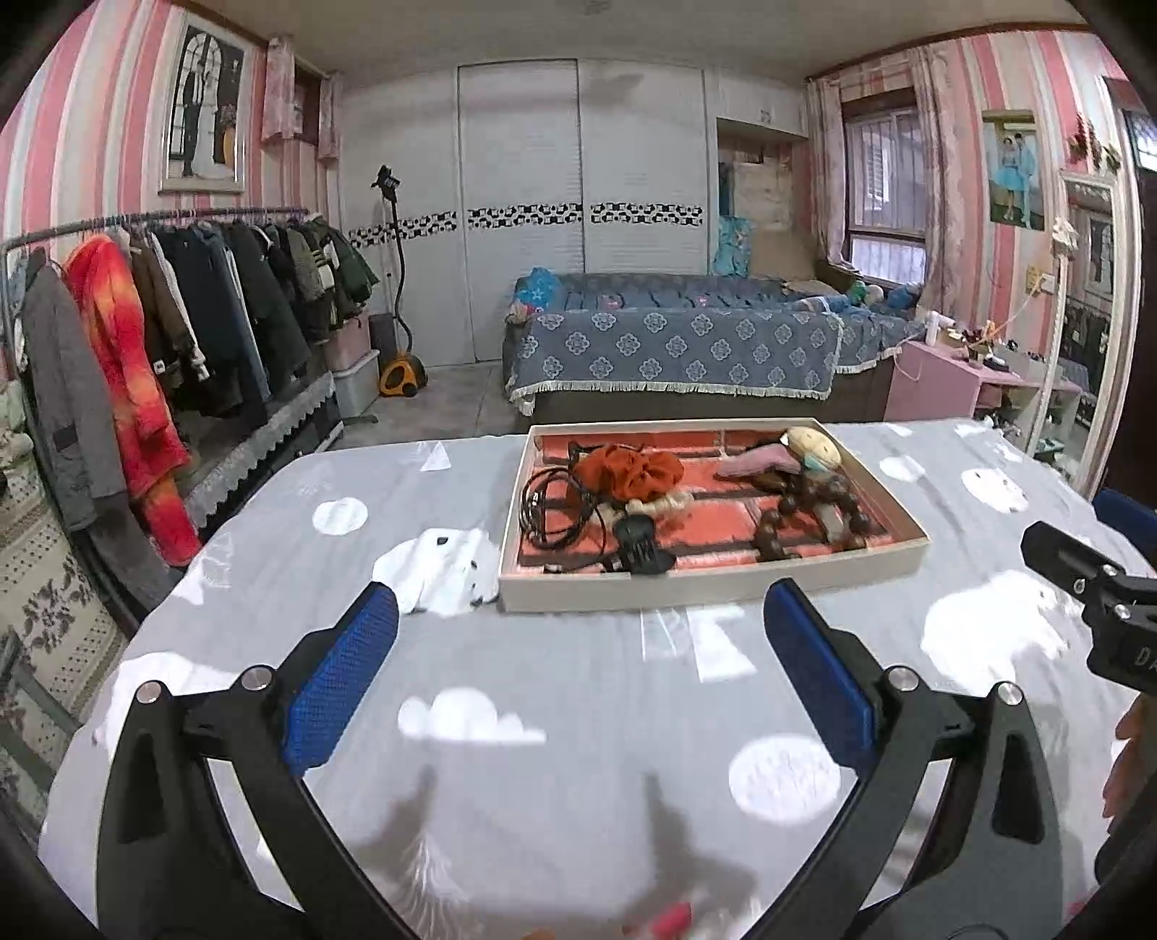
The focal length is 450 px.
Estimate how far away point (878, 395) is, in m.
1.75
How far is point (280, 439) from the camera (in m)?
1.73
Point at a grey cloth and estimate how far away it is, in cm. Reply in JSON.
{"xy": [588, 823], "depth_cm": 15.9}
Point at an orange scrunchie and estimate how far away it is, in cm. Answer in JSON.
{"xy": [616, 471], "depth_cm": 35.6}
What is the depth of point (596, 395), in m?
1.63
